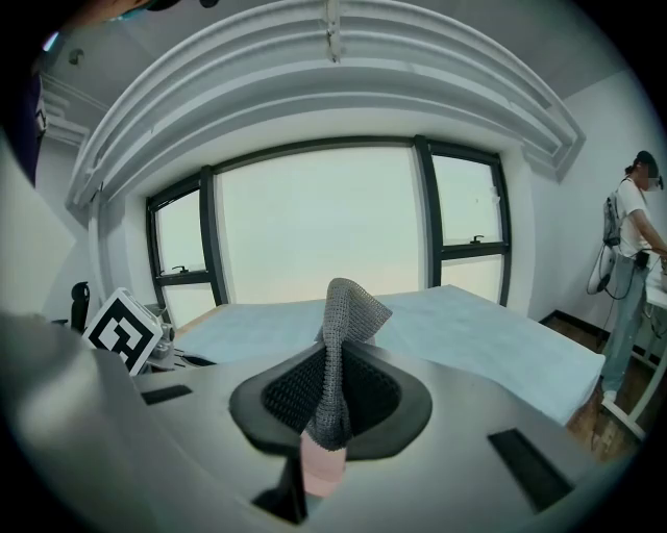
[request] is the spot at (274, 229) closer than 300 cm to the camera
(yes/no)
[reply] yes
[request] Tell me the distance from the camera to the spot at (341, 166).
[reply] 106.7 cm
[request] How far away from the viewer does the spot at (254, 348) sit?
[reply] 42.8 cm
[request] By what amount is the spot at (200, 316) deeper than the spot at (253, 335)?
[reply] 15.2 cm
[request] how far apart the spot at (341, 166) and the spot at (274, 229)
[reply] 69.7 cm
